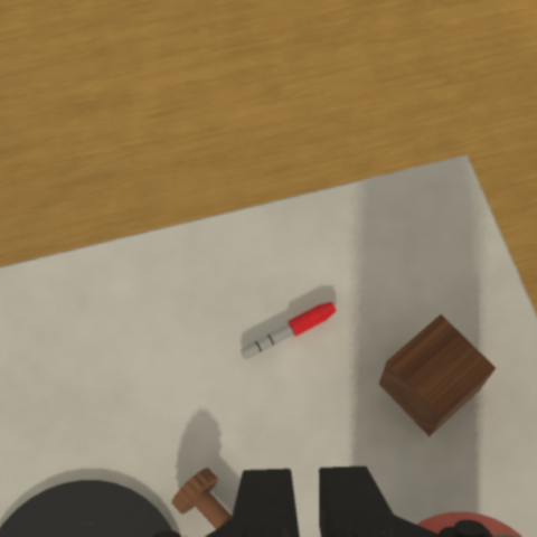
Input: side-to-side offset of the cube from fingertips
Use a full sentence.
Output: The off-center distance of the cube from the gripper centerline is 8.1 cm right.
Input: Sideways move to line up with the bolt, please. Use a full sentence.
Output: The sideways correction needed to align the end effector with the bolt is 3.1 cm left.
Input: Along the approach direction, how far is the cube past the fingertips? Use a full sentence.
Output: Measured along the approach axis, the fingertips are short of the cube by 24.3 cm.
Input: For the fingertips to meet point (399,194), what sideways, vertical and forward/back shift is required? Use a full sentence.
Output: The gripper-frame move from the fingertips to point (399,194) is 8.0 cm right, 0.5 cm up and 34.7 cm forward.
Input: In the approach direction, what's the distance between the fingertips and the bolt? Use a full sentence.
Output: Depth-wise, along the approach, the bolt lies in front of the fingers by 23.0 cm.
Input: How far forward, along the gripper's axis, is point (167,453) from the tips of the jaws? Use a full sentence.
Output: Depth-wise, along the approach, point (167,453) lies in front of the fingers by 26.0 cm.
Input: Quick check: fingertips to the plug, along the approach axis, how far? Use a full sentence.
Output: The fingertips would draw level with the plug after a forward move of 29.1 cm.
